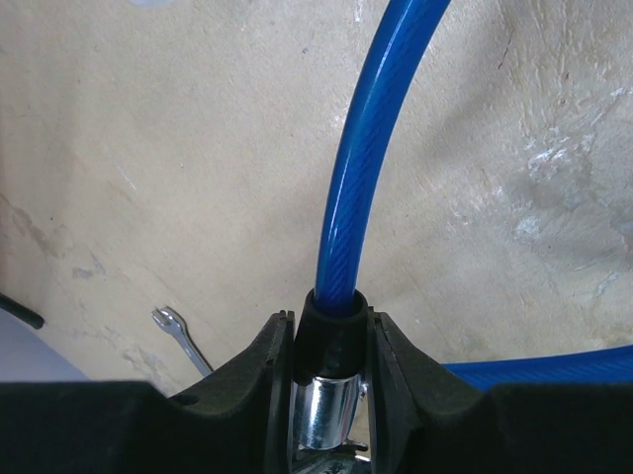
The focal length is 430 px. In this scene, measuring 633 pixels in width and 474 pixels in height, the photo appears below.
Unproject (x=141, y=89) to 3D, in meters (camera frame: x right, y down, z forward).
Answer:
(-0.095, -0.081, 0.240)

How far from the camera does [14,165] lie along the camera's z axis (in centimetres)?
35.6

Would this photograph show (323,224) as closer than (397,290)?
Yes

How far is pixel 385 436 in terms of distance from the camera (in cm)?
9.3

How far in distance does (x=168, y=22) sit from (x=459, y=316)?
0.211m

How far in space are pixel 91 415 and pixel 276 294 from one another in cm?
26.9

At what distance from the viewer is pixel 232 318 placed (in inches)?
13.70

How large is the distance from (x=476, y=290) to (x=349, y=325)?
12.0 cm

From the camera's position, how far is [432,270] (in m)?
0.224

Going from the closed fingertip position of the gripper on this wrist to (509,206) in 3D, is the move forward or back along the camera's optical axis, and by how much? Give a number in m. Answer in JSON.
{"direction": "forward", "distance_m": 0.035}

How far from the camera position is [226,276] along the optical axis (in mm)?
316

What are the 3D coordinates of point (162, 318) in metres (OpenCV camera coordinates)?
(-0.140, 0.074, 0.397)

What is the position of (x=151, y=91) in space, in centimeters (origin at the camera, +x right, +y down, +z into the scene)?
(-8.9, -7.9, 23.7)

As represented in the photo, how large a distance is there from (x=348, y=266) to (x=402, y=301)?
13.9 centimetres

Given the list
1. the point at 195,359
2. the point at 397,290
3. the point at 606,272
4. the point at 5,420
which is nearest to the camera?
the point at 5,420

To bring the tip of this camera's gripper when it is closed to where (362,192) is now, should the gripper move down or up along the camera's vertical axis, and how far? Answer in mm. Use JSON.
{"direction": "up", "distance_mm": 40}

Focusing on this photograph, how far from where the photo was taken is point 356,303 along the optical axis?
0.130 m

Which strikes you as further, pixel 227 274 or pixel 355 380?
pixel 227 274

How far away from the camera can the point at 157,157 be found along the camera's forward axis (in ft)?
0.883

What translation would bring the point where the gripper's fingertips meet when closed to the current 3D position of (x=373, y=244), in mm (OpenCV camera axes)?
(25, -24, 83)

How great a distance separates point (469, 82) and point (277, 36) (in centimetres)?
8.3

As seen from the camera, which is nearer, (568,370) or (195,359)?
(568,370)

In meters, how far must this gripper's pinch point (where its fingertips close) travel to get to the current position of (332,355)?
0.021

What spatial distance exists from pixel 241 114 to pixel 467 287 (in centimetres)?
14.6

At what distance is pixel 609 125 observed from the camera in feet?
0.481

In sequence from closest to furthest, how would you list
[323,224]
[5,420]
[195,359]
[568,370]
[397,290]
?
1. [5,420]
2. [323,224]
3. [568,370]
4. [397,290]
5. [195,359]

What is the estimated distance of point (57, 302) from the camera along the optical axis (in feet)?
1.667
